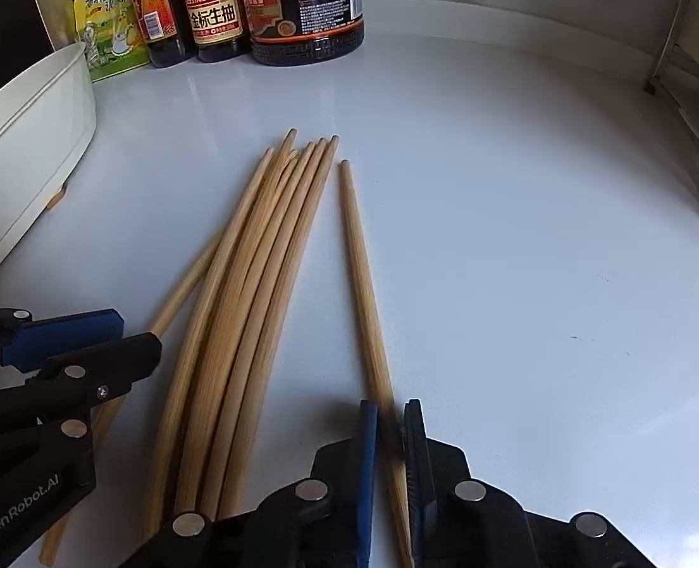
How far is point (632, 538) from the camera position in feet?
0.282

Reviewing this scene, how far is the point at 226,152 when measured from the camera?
219mm

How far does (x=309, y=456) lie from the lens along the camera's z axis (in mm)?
118

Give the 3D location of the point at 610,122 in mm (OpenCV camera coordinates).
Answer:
(191, -129, 226)

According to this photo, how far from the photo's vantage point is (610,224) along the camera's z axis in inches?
6.59

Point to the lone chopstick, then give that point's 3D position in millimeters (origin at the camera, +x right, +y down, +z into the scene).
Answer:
(364,288), at (6, 2, 151)

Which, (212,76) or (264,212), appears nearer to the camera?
(264,212)

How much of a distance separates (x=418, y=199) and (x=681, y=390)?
0.150 m

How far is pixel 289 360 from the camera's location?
13.9 cm

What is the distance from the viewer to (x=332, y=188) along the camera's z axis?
0.190m

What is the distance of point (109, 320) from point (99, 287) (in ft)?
0.134

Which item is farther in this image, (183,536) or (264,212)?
(264,212)

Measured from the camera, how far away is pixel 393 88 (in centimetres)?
25.1

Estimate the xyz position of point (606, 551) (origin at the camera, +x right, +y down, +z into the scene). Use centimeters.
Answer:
(4.6, 4.8, 4.7)

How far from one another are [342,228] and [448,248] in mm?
47

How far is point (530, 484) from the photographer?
0.105 metres

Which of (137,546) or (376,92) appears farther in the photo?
(376,92)

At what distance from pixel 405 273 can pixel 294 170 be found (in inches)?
3.35
